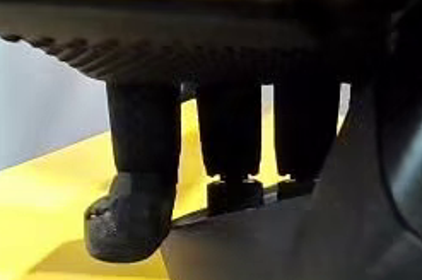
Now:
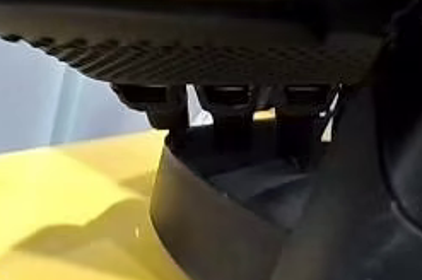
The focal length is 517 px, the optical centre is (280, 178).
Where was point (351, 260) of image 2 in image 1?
on the gripper
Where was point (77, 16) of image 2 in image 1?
on the gripper
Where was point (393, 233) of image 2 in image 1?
on the gripper
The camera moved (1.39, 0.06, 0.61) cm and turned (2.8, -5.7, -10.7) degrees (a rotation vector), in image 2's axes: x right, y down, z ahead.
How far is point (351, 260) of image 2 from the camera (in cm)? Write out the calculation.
Same point in image 1: it moves with the camera, so can't triangulate
Estimated depth ≈ 6.3 cm
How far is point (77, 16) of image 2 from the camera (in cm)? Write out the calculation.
Same point in image 1: it moves with the camera, so can't triangulate
Estimated depth ≈ 6.1 cm
